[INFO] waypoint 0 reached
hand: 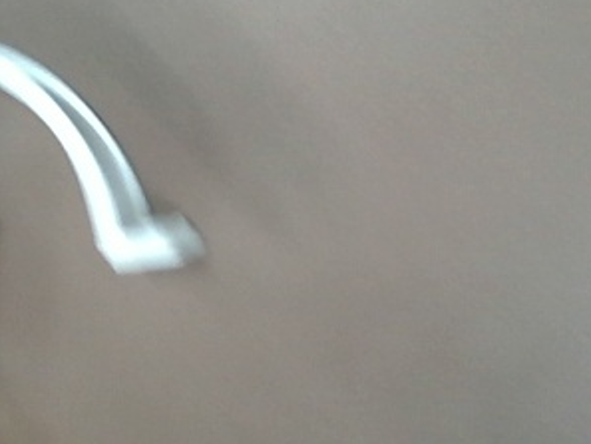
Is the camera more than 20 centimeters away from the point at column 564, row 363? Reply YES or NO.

YES

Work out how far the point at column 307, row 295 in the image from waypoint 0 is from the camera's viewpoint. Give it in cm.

27.9 centimeters

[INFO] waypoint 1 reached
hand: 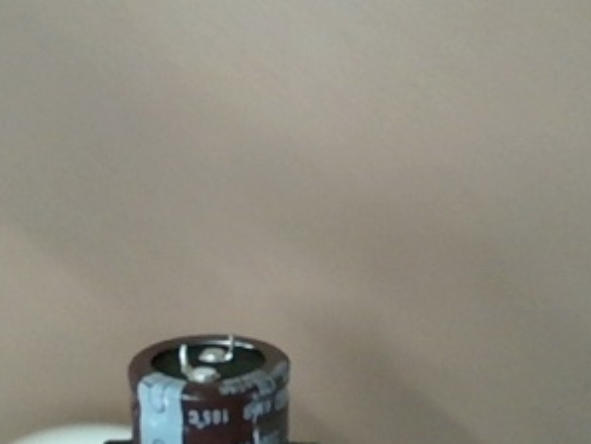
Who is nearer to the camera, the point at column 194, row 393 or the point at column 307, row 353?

the point at column 194, row 393

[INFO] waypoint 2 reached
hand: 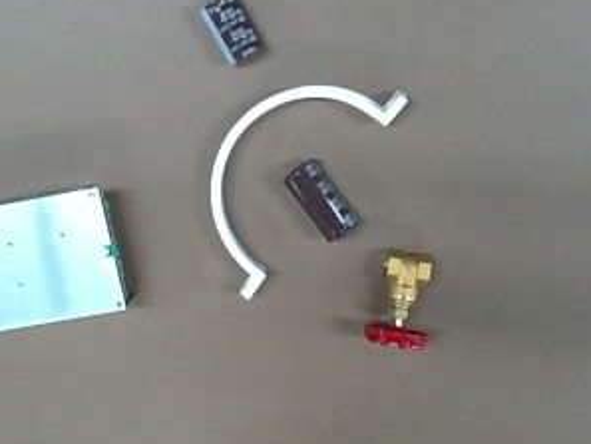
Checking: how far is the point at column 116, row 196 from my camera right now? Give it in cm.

61.6 centimeters

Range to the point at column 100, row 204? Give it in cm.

58.0 centimeters

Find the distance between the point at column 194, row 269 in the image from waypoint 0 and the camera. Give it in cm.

28.2 centimeters

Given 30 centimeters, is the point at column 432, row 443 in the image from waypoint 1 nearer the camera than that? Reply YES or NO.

YES

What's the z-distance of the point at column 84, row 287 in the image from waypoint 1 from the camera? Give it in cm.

25.4 centimeters

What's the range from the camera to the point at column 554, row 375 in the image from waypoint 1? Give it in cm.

23.3 centimeters

